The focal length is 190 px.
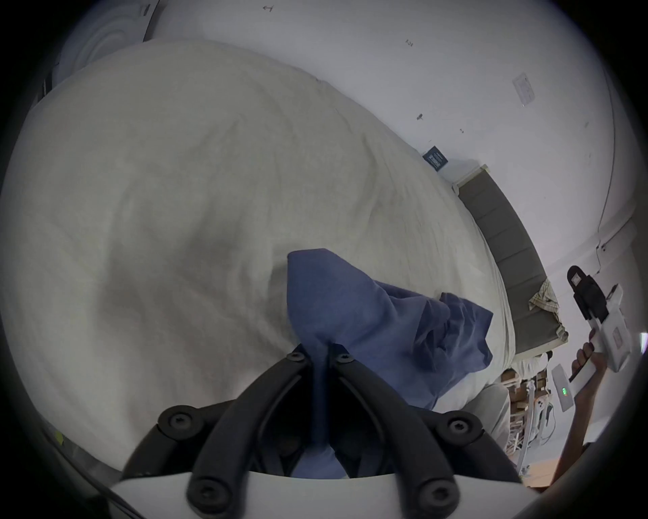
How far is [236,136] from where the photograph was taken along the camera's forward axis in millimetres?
182

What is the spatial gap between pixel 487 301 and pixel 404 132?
977 mm

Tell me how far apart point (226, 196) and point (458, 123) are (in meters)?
1.326

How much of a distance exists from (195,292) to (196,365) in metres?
0.048

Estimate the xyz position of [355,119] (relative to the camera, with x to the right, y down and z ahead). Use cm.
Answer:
(9.5, -42.9, 47.9)

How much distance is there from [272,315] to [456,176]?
154.2 centimetres

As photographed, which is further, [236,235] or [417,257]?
[417,257]

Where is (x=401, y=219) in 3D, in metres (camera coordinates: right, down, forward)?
(0.138, -0.073, 0.321)

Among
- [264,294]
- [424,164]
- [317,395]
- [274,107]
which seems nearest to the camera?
[317,395]

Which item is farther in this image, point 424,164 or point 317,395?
point 424,164

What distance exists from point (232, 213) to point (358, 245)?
140mm

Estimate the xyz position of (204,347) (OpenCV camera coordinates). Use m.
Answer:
(-0.075, 0.054, 0.097)

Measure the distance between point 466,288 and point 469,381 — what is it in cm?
24.2

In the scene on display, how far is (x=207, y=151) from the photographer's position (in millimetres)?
153

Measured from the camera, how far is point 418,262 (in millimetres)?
299

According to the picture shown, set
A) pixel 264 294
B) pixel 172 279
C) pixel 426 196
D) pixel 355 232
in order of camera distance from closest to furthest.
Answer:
pixel 172 279
pixel 264 294
pixel 355 232
pixel 426 196

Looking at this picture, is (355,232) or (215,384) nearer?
(215,384)

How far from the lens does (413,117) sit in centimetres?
80.3

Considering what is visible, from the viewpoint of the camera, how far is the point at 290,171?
0.206 metres

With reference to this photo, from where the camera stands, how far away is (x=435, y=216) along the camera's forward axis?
47.4 centimetres

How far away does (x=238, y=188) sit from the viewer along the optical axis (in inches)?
6.25

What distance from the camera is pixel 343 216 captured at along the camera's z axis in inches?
8.88

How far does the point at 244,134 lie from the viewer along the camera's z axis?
190 mm
